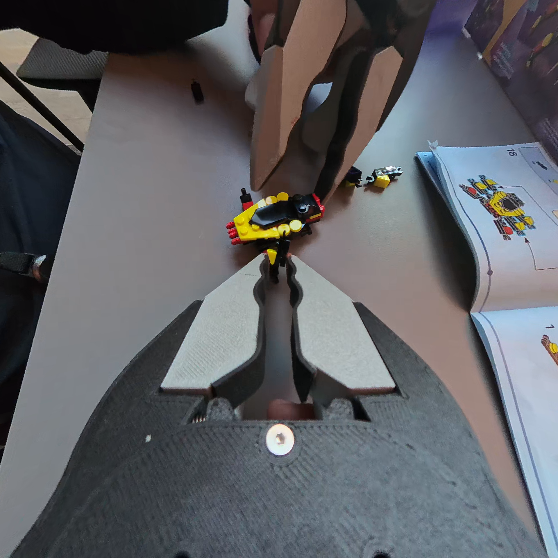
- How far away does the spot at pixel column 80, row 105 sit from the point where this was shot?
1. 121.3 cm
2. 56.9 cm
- 1
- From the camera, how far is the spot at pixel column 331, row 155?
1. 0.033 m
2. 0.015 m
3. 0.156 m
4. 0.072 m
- 3
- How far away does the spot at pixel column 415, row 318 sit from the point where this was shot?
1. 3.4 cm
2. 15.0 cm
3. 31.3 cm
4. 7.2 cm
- 2
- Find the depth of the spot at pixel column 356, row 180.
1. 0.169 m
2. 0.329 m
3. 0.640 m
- 1
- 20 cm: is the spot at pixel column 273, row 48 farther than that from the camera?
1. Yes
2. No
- 2
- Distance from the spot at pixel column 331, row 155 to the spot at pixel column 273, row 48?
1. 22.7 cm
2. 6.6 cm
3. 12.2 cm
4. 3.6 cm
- 2
